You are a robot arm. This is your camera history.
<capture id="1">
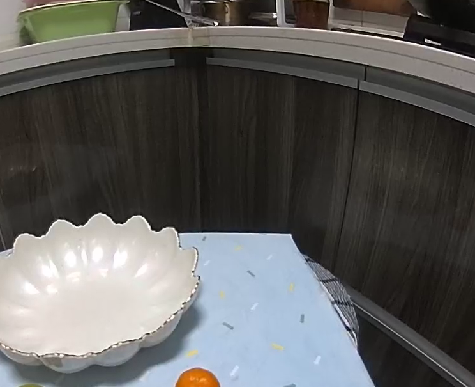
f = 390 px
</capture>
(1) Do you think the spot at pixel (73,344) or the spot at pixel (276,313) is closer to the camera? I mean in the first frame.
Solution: The spot at pixel (73,344) is the nearer one.
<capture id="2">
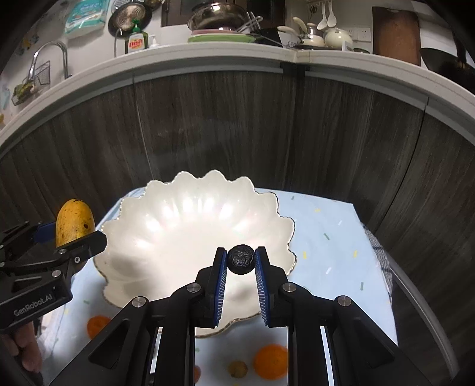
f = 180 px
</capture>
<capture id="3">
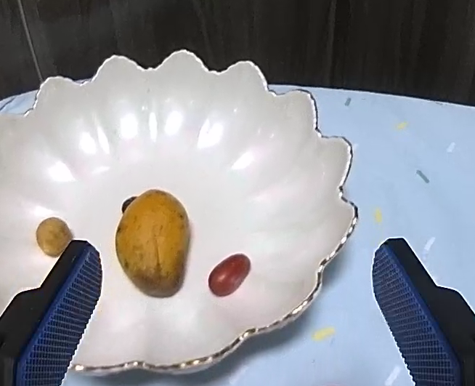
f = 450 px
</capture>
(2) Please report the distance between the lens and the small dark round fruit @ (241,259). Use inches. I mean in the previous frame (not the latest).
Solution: It's 4.4 inches away.
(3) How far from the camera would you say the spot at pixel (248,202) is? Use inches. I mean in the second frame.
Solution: Somewhere near 12.2 inches.
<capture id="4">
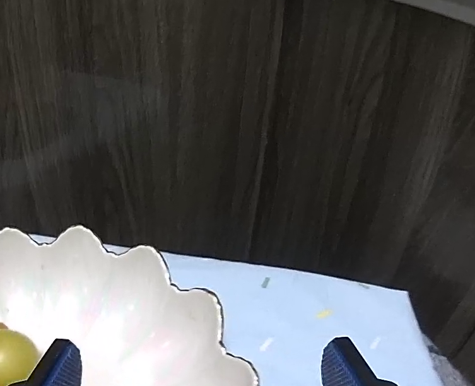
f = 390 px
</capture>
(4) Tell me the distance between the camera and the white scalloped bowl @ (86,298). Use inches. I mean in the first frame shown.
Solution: I'd estimate 18.9 inches.
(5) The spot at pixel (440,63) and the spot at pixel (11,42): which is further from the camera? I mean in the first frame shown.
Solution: The spot at pixel (11,42) sits farther back.
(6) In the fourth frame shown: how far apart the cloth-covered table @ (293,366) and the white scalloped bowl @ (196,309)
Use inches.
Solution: Estimated: 3.8 inches.
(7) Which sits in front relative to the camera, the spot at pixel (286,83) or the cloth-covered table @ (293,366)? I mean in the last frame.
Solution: The cloth-covered table @ (293,366), by the look of it.
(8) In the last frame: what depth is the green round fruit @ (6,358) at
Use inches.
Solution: Roughly 7.8 inches.
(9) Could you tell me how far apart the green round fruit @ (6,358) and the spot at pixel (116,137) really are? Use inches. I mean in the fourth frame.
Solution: Around 11.9 inches, point to point.
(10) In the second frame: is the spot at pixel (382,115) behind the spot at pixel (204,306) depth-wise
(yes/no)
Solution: Yes.
